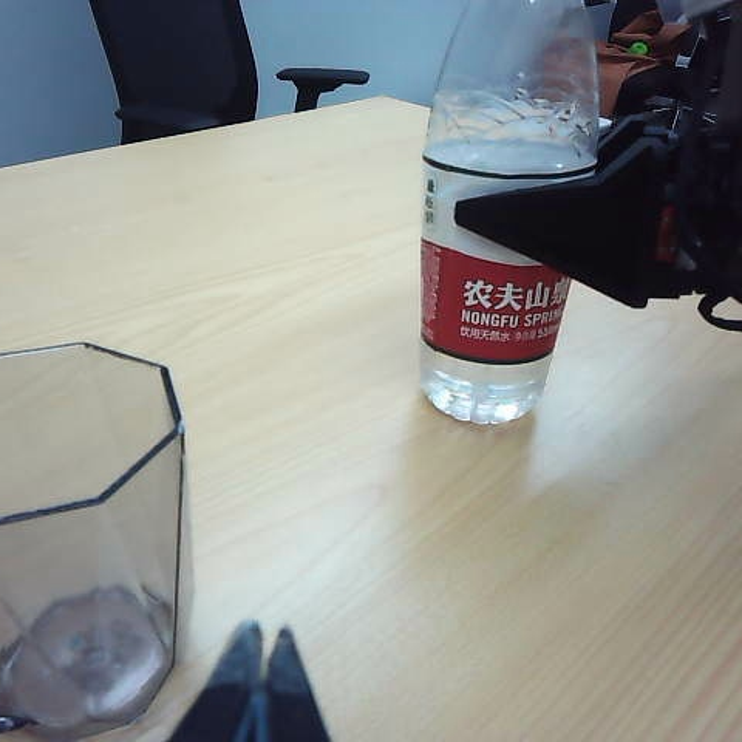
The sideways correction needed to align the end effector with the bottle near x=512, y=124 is 7.6 cm to the right.
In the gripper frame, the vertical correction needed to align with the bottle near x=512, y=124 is 3.1 cm up.
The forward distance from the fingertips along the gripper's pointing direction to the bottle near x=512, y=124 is 22.1 cm.
